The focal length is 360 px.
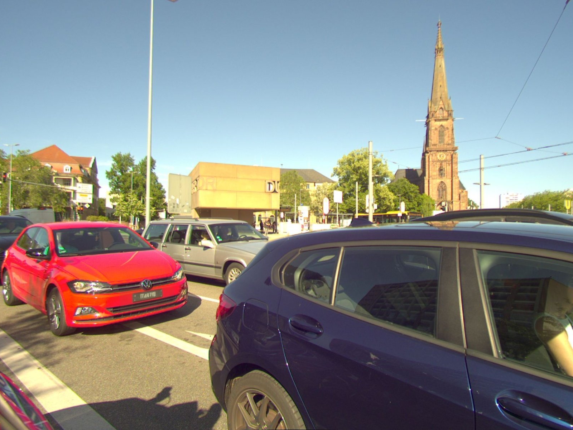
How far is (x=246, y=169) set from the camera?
39.8 meters

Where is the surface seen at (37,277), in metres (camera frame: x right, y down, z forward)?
(-3.40, 0.82, 4.96)

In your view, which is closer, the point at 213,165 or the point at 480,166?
the point at 480,166

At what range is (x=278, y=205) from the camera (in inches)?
1614

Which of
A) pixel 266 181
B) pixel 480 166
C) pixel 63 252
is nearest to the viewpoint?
pixel 63 252

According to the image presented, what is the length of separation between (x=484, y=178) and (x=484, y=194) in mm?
1256

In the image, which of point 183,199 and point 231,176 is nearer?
point 183,199

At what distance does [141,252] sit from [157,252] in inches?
10.7

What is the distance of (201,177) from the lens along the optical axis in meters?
38.0

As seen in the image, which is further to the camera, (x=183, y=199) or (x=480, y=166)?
(x=480, y=166)

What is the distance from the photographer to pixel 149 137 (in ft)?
54.8

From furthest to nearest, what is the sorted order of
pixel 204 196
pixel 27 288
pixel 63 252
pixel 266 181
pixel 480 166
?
pixel 266 181 → pixel 204 196 → pixel 480 166 → pixel 63 252 → pixel 27 288

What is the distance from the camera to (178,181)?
49.9ft

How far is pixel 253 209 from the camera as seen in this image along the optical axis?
3999cm

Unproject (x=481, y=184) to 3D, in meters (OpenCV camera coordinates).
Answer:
(16.46, -2.58, 29.84)

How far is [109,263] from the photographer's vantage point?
4.85m

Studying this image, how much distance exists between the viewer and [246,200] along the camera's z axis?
1562 inches

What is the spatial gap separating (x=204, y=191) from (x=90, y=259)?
1336 inches

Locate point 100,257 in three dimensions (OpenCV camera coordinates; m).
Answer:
(-2.55, 0.56, 4.95)

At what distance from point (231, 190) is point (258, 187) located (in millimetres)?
3072

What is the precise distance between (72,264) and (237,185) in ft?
115

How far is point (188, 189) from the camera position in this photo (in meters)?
15.7

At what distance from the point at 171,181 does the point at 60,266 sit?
34.9ft
